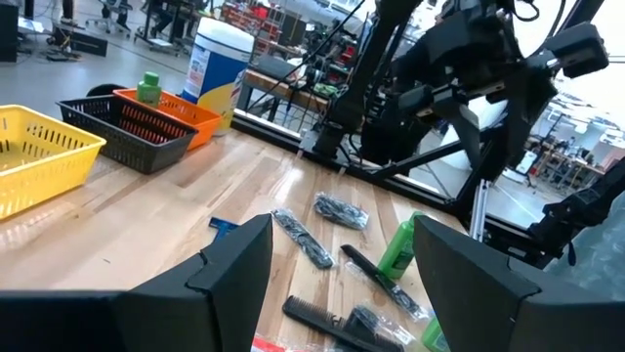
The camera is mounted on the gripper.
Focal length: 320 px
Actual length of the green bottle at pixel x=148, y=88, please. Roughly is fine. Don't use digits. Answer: Five centimetres.
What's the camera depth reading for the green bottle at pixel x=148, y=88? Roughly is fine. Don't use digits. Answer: Fifty-three centimetres.
